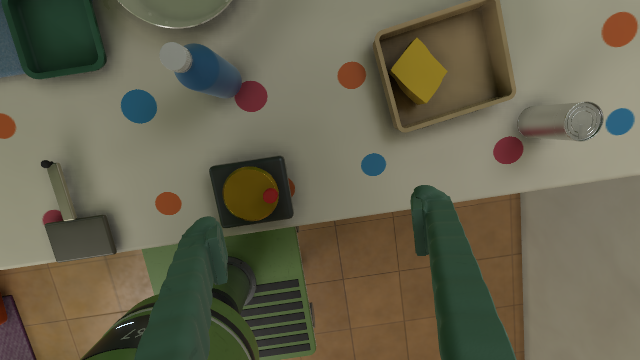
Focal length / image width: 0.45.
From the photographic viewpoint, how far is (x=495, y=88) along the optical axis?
23.49 inches

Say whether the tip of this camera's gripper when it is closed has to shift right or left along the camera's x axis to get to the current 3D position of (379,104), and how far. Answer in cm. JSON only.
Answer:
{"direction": "right", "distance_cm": 12.2}

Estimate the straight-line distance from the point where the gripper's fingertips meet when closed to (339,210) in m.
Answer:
0.417

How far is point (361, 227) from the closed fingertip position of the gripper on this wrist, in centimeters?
134.1

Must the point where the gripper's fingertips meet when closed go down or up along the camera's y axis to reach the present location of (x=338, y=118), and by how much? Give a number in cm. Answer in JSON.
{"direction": "up", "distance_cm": 16.0}

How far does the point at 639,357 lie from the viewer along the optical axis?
3.349ft

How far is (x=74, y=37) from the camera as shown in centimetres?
57.0

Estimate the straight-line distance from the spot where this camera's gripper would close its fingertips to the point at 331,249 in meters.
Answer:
1.368

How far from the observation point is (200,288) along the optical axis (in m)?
0.140

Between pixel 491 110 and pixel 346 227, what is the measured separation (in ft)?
3.366

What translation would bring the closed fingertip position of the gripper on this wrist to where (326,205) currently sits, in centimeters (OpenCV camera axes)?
(1.6, 2.0, 41.2)

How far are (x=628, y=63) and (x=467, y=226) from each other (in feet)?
3.508

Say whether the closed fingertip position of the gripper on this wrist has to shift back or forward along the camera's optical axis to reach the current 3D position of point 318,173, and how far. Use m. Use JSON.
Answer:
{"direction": "forward", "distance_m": 0.398}

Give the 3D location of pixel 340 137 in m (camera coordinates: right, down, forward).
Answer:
(0.042, -0.087, 0.616)

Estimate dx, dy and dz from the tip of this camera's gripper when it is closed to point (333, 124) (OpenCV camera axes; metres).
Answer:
(0.029, -0.148, 0.380)

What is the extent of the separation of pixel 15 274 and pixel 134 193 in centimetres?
157.9

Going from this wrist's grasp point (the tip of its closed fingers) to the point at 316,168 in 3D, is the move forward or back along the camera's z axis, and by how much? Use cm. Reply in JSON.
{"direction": "forward", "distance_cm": 39.6}

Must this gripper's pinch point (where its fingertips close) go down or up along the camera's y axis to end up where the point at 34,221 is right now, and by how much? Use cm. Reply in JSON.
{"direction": "down", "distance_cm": 5.3}

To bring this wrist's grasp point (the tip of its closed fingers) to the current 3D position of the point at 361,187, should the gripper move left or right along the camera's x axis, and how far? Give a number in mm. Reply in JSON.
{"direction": "right", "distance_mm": 90}

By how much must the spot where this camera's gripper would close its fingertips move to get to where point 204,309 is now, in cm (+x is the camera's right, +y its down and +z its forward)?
(-5.2, 2.5, -9.1)
